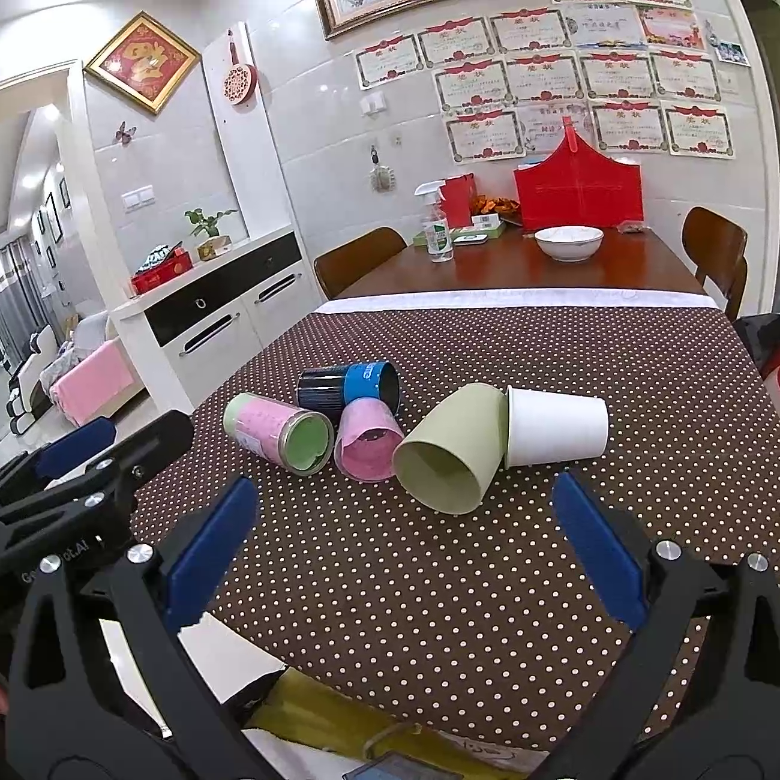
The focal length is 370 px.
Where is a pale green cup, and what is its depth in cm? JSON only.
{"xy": [470, 437], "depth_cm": 27.2}
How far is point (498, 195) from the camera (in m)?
1.254
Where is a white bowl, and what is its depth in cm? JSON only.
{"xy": [573, 242], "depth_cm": 71.0}
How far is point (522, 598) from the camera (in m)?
0.213
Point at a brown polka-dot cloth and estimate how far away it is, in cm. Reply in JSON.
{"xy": [473, 626], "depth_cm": 20.4}
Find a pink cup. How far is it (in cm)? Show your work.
Position in the image: (370, 434)
Endpoints: (360, 481), (378, 399)
Span in pixels = √((378 − 360)² + (481 − 399)²) = 84 px
Actual span ≈ 8.3 cm
Depth = focal length × actual span / span in pixels = 370 × 8.3 / 84 = 36.6 cm
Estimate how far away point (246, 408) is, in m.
0.395
